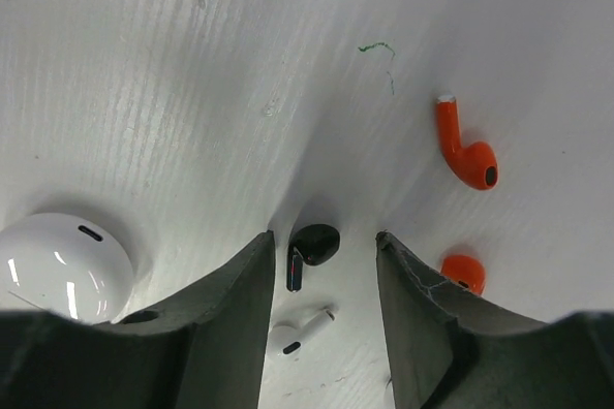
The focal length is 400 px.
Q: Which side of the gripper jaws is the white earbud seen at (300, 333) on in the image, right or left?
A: Left
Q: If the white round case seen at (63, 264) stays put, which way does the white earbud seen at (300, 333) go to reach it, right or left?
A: Left
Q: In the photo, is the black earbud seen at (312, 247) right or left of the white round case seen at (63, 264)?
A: Right
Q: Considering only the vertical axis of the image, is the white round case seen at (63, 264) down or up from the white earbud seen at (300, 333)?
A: Up
